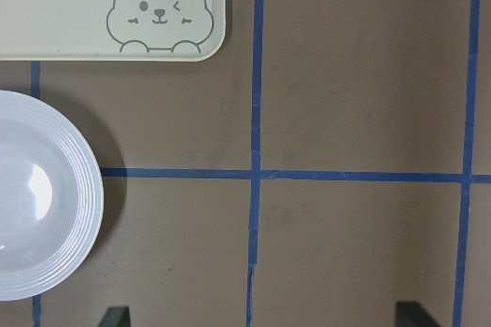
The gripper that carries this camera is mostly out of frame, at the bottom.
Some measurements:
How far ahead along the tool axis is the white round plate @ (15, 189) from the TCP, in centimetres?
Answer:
32.1
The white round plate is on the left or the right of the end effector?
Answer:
left
